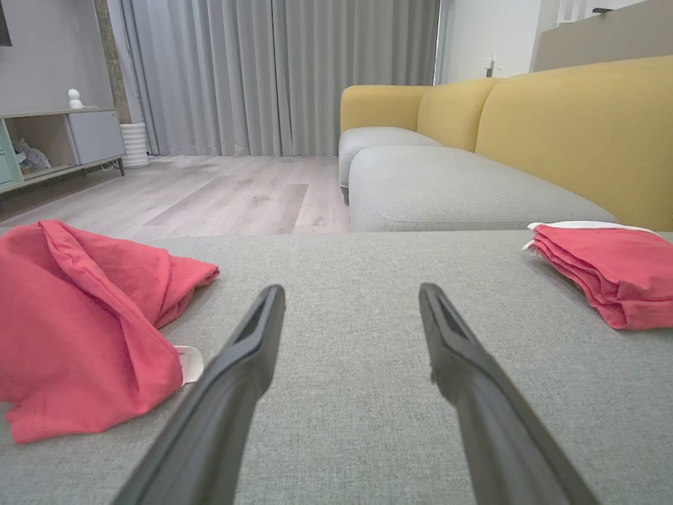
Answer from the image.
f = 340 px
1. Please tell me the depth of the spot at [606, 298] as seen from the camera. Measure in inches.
11.0 in
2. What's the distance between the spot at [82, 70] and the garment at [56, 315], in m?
3.379 m
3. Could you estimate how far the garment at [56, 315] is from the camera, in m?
0.210 m
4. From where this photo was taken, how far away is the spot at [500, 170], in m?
1.070 m
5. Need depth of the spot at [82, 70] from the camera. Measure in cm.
268.8 cm
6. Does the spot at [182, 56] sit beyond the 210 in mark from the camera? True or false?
false
